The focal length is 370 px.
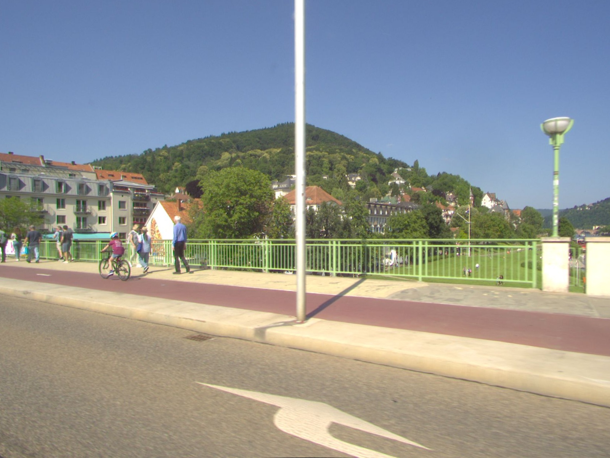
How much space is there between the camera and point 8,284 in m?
10.4

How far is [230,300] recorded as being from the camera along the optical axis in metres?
7.50

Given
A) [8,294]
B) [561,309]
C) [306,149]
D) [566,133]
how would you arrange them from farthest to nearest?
[8,294], [566,133], [561,309], [306,149]

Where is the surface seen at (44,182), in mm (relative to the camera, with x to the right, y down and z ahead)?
(-41722, -7178, 60270)

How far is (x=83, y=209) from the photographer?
64.4 m

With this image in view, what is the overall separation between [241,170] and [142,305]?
120ft

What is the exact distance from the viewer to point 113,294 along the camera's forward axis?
850 cm

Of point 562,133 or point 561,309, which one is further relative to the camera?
point 562,133

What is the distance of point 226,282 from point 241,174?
3330cm

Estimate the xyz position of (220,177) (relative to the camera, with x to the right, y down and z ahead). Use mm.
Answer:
(-9786, -5681, 43304)

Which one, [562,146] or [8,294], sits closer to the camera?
[562,146]

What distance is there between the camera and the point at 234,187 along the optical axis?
132 feet

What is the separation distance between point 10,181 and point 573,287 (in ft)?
231

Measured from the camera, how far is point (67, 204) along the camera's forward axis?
6259 centimetres

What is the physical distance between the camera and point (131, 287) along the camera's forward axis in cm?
954

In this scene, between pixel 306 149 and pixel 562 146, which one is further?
pixel 562 146

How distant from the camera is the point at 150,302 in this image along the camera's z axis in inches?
294

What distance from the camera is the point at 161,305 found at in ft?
23.6

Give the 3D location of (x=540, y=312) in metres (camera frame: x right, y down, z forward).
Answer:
(3.86, 1.31, 6.10)

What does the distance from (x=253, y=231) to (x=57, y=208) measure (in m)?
36.8

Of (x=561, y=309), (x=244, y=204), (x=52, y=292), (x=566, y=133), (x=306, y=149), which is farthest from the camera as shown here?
(x=244, y=204)

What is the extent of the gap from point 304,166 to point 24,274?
12014mm

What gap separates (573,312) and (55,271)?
15.2 meters
